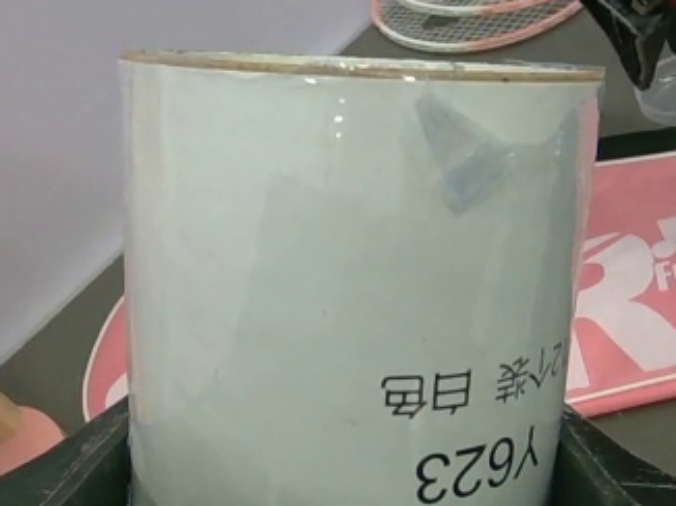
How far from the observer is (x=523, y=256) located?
0.085 m

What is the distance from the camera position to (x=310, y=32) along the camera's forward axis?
826 millimetres

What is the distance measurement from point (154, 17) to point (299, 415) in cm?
68.8

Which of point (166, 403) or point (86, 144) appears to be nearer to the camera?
point (166, 403)

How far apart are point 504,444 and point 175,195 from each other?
0.046 metres

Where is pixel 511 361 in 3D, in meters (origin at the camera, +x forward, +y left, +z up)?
(0.088, -0.019, -0.012)

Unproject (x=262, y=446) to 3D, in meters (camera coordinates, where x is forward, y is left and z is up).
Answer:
(0.086, 0.008, -0.021)

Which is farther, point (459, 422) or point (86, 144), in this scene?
point (86, 144)

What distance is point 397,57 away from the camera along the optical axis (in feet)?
2.493

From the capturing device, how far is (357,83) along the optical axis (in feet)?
0.244

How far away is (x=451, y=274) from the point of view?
0.081 metres

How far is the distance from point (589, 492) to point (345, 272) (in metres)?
0.046

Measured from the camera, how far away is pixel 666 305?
432mm

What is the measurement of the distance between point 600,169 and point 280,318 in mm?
487

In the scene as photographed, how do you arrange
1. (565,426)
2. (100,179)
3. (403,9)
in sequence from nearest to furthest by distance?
(565,426) < (100,179) < (403,9)

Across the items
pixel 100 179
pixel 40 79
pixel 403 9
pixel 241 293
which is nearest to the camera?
pixel 241 293

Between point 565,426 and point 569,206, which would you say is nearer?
point 569,206

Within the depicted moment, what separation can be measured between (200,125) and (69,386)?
57.3cm

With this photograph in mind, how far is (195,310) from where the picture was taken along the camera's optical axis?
86mm

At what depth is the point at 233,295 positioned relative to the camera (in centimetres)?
8.3

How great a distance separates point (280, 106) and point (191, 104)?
0.40 inches

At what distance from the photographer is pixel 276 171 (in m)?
0.078

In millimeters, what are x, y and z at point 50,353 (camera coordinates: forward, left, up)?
(651, 233, -82)
